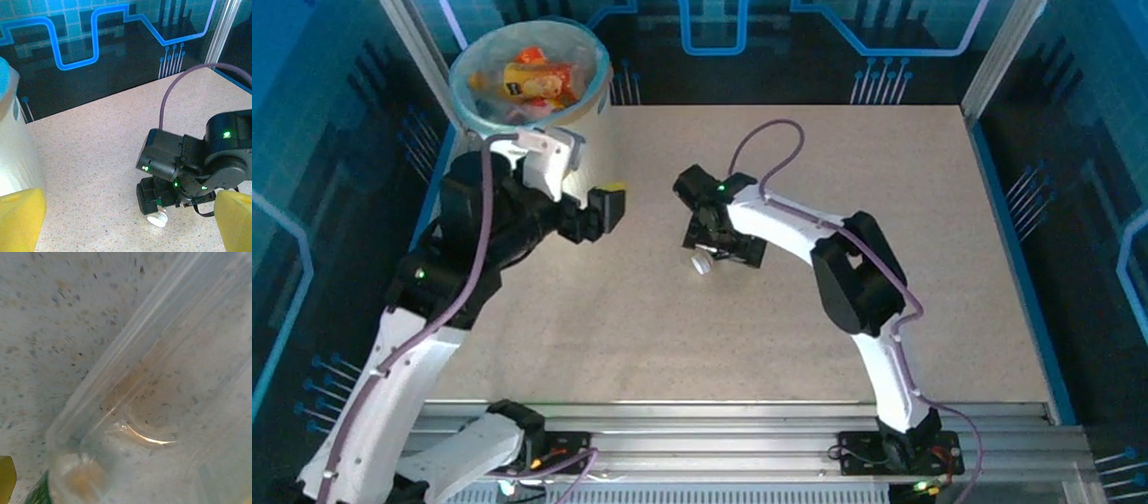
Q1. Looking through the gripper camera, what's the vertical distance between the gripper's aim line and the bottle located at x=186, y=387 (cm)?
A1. up by 2.3

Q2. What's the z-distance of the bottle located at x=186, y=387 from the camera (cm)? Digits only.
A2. 10.7

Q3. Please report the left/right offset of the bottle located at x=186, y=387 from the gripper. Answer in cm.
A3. right by 2.8

